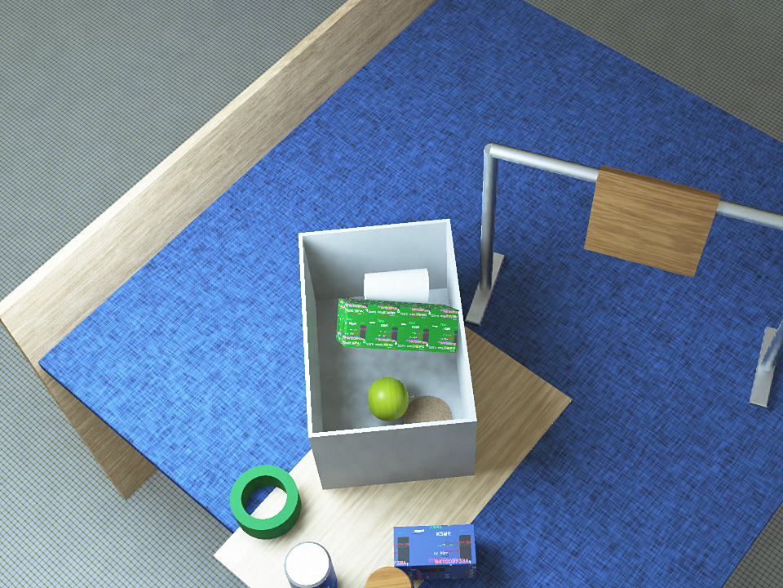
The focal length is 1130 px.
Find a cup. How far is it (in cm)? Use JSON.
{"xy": [398, 286], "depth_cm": 190.7}
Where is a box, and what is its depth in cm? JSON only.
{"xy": [396, 325], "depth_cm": 181.7}
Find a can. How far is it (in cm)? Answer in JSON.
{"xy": [310, 567], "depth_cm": 174.0}
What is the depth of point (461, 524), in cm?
180.2
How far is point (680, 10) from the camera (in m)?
3.386
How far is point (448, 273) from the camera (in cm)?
202.9
